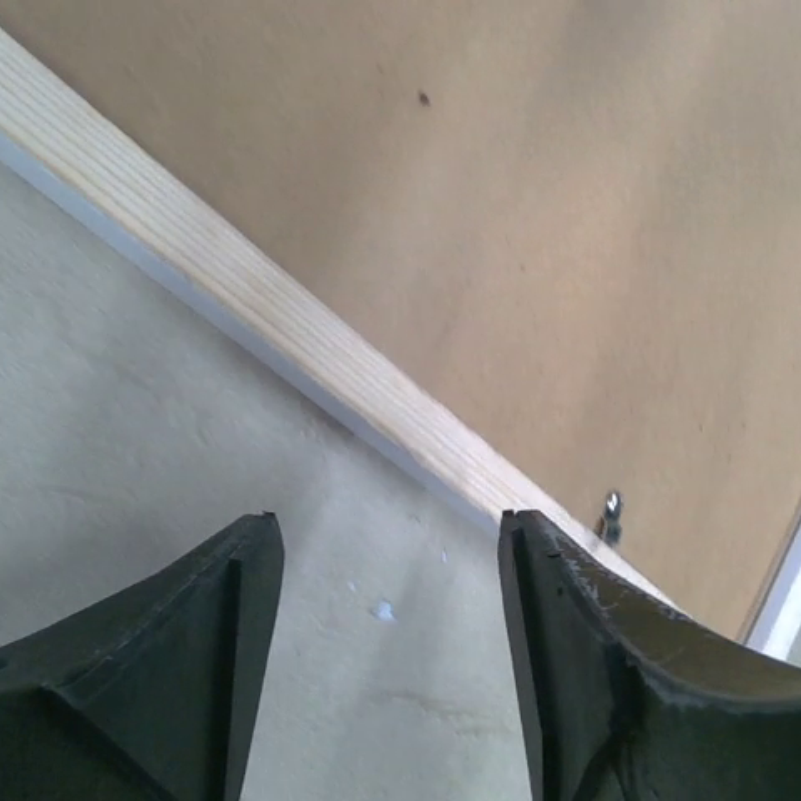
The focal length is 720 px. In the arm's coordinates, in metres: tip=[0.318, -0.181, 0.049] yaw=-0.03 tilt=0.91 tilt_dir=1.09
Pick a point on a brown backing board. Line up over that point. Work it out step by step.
Brown backing board: at (604, 232)
Going straight down, the gripper lands at: (326, 500)
Error right in the image ≈ 0.087 m
Error up in the image ≈ 0.075 m
Image right, in the arm's axes = (cos(yaw), sin(yaw)) = (cos(-0.03), sin(-0.03)) = (1.000, -0.030)
Image up, in the arm's axes = (-sin(yaw), cos(yaw)) = (0.030, 1.000)
Move = error right × image right + error up × image up = 0.087 × (1.000, -0.030) + 0.075 × (0.030, 1.000) = (0.089, 0.072) m
Target = tip + move = (0.318, -0.181) + (0.089, 0.072) = (0.407, -0.109) m
Length of the move = √(0.089² + 0.072²) = 0.114 m
Already lined up (within 0.02 m)? 0.114 ≥ 0.02, so no
